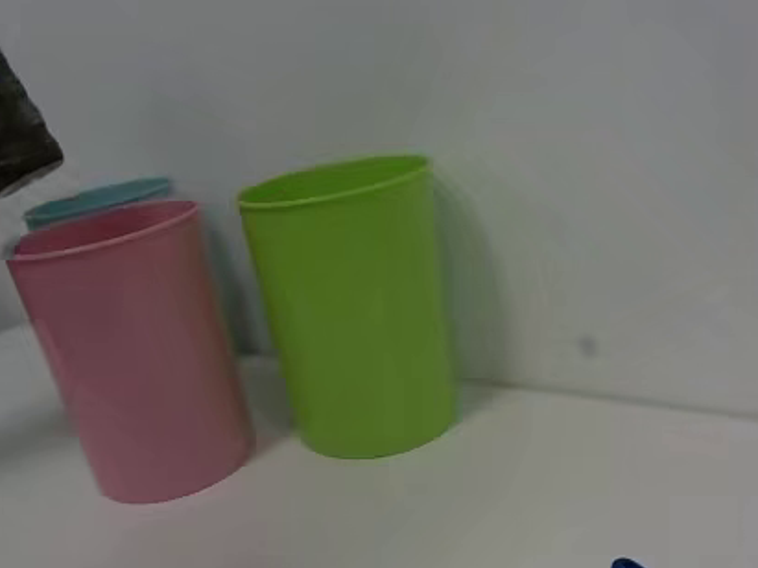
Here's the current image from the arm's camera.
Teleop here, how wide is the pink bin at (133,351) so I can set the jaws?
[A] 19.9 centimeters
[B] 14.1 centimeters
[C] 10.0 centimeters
B
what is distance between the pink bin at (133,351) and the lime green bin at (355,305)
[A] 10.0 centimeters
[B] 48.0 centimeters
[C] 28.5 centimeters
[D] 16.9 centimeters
D
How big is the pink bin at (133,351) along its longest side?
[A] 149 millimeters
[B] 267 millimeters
B
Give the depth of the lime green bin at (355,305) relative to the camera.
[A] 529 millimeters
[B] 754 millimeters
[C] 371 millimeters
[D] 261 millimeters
A
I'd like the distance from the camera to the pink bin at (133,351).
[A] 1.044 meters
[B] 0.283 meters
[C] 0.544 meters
C
